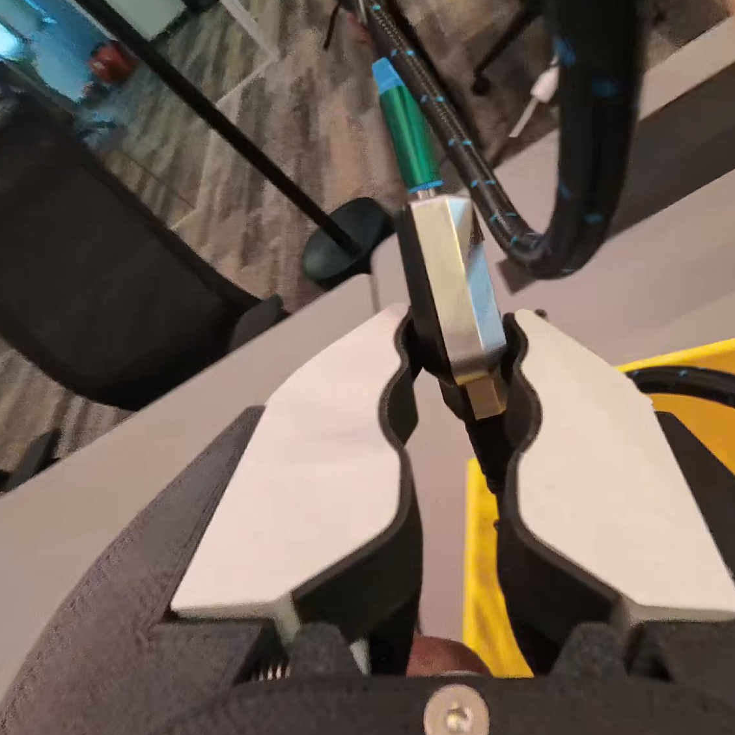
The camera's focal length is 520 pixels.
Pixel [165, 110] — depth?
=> The camera is 484 centimeters from pixel [165, 110].
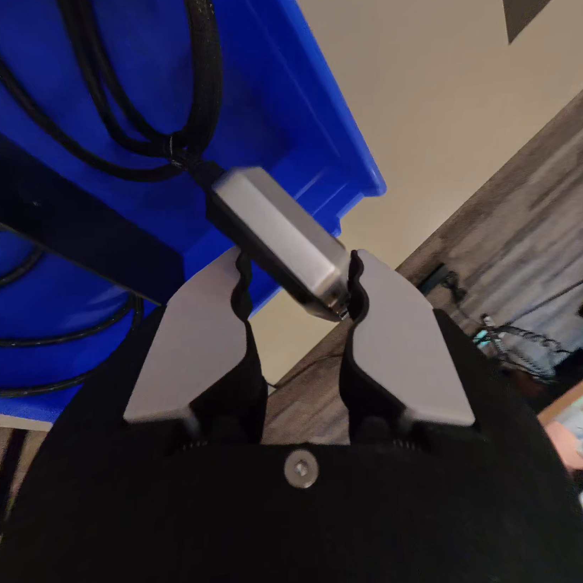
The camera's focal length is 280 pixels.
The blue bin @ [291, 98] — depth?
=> The camera is 16 centimeters from the blue bin @ [291, 98].
